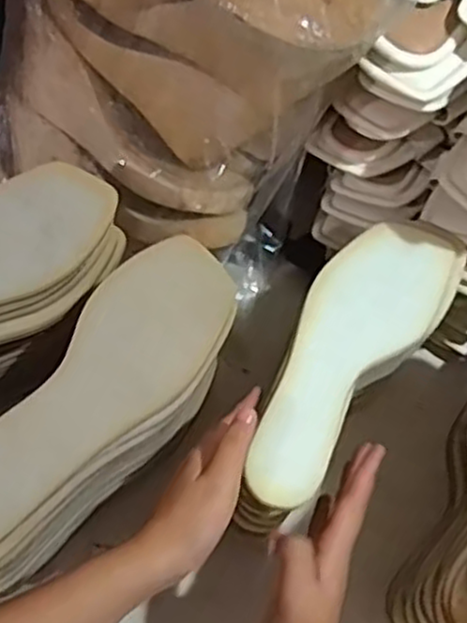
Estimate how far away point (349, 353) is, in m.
0.487
